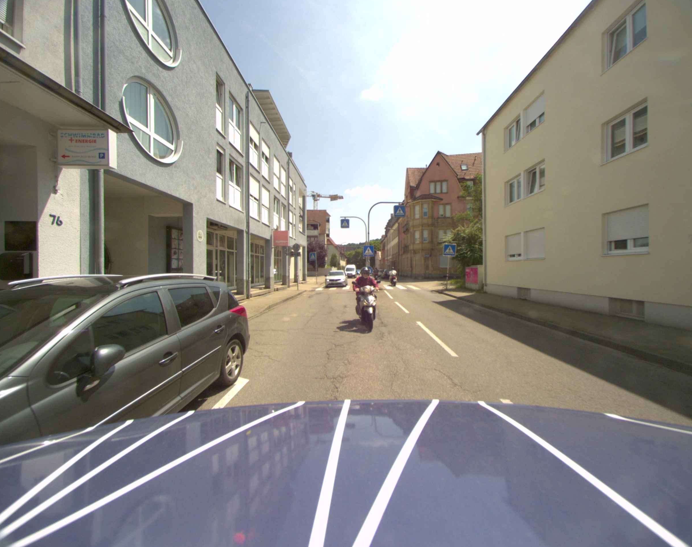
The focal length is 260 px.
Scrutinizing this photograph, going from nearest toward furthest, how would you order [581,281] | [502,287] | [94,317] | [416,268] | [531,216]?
[94,317] < [581,281] < [531,216] < [502,287] < [416,268]

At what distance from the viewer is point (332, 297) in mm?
15221

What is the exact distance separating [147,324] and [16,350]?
1.31 metres

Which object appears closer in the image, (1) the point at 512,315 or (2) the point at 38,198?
(2) the point at 38,198

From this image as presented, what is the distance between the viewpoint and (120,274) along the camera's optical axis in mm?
8928

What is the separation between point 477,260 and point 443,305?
22.7 ft

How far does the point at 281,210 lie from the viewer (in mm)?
19267

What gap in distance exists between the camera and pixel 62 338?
1739 mm

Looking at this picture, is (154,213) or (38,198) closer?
(38,198)

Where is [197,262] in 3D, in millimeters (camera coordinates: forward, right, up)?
(8975, -5101, 394)

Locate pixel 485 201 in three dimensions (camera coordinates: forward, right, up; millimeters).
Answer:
(15169, 8175, 4220)

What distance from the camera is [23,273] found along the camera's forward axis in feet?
13.8

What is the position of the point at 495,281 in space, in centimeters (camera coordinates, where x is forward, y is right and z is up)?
(1424, 821, -44)

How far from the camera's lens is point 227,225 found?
11.0 m

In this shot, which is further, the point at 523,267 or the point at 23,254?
the point at 523,267

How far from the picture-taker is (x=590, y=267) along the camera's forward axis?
27.2 feet

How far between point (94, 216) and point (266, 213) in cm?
1105

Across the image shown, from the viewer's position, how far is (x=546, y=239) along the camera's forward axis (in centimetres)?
1027

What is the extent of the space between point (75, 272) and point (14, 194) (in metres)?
1.51

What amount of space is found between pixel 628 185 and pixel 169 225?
1488cm

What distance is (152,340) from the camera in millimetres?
2368

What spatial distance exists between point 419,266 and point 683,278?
30188 millimetres

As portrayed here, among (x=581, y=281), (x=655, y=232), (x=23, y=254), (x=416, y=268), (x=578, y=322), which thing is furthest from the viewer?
(x=416, y=268)
